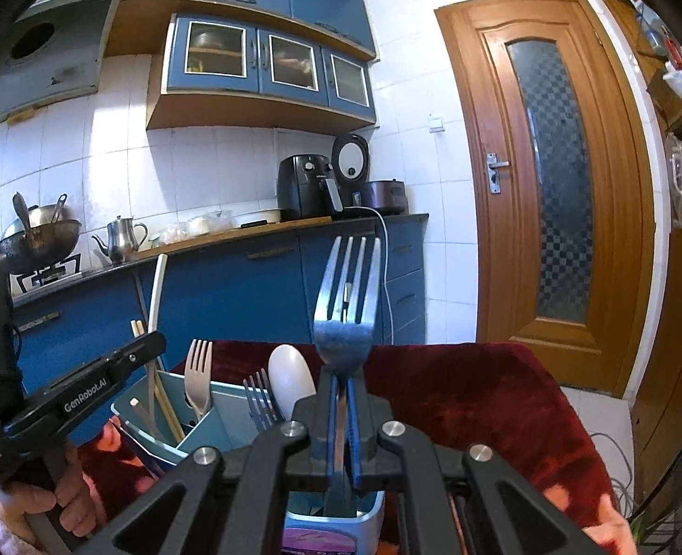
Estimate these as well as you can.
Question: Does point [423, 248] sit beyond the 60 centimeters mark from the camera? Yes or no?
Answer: yes

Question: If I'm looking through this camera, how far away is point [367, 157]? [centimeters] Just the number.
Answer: 146.8

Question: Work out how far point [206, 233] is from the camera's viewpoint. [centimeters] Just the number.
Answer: 89.6

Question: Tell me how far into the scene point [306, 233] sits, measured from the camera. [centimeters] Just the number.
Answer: 85.6

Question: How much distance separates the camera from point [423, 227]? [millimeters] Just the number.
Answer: 1384

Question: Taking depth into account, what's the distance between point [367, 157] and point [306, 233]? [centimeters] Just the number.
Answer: 84.8

